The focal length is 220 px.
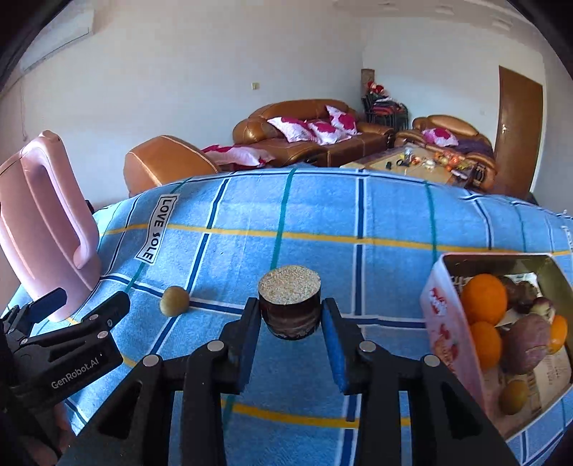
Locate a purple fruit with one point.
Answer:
[525, 341]

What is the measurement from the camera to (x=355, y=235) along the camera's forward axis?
0.660ft

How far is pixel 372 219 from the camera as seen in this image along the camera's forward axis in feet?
0.661

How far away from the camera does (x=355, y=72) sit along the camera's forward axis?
2867 mm

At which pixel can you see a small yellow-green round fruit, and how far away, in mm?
[174,300], 164 mm

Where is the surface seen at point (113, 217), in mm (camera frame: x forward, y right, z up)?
(284, -299, 51)

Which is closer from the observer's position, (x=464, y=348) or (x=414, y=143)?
(x=464, y=348)

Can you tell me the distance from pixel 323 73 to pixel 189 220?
3.460 meters

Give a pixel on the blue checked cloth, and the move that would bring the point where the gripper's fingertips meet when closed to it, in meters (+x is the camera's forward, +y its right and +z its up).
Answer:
[322,222], offset (0.081, 0.032, 0.060)

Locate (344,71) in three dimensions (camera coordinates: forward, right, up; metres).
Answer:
(2.712, 0.920, 2.907)

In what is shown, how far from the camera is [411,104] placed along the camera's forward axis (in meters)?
2.794

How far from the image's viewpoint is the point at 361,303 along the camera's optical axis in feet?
0.551

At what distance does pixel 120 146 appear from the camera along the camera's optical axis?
53.91 inches

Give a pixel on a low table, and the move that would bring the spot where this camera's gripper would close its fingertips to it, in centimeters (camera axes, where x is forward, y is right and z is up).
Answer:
(429, 174), offset (107.4, 94.8, 52.6)

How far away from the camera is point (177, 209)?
24.1 centimetres

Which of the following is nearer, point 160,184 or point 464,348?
point 464,348

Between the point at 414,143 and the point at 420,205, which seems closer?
the point at 420,205

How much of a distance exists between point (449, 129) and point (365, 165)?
2444 millimetres

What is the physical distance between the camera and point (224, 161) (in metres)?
1.115

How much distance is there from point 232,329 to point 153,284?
0.164m

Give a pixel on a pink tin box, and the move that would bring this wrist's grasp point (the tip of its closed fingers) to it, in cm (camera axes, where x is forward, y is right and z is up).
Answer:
[451, 323], offset (-2.2, 10.4, -1.3)

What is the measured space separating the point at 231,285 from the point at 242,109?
8.100 ft
